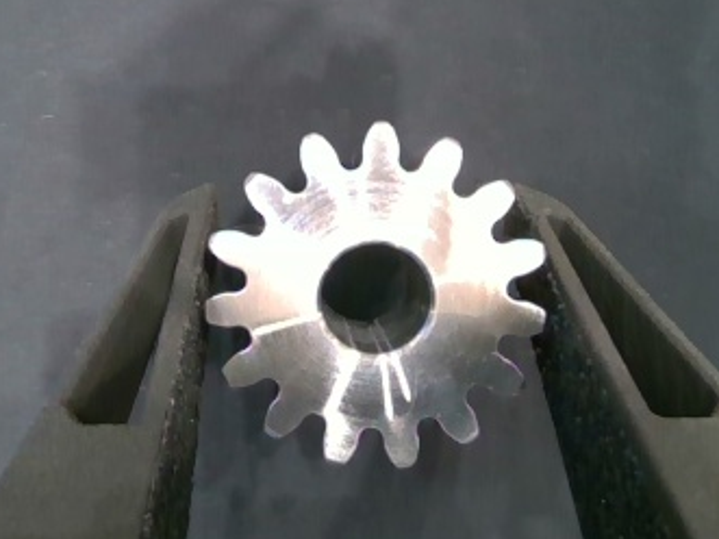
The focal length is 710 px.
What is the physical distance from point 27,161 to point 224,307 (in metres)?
0.06

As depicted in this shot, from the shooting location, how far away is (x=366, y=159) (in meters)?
0.10

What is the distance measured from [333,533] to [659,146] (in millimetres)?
108

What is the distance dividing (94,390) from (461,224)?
0.05 metres

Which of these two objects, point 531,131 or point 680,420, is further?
point 531,131

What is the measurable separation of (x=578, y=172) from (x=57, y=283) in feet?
0.36

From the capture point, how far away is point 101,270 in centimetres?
13.8

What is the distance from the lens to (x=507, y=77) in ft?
0.47

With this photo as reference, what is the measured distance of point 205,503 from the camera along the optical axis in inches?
6.02

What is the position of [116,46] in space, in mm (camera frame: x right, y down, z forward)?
(-46, -43, 129)

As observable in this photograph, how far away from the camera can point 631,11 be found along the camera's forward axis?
0.470 ft

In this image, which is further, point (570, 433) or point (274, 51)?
point (274, 51)

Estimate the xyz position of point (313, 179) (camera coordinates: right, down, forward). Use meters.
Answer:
(-0.007, -0.013, 0.098)

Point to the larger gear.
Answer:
[379, 292]

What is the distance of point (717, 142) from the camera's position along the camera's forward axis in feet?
0.50

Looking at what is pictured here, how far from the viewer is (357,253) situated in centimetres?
11.8

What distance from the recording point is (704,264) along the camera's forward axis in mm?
157

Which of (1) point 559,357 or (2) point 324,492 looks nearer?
(1) point 559,357
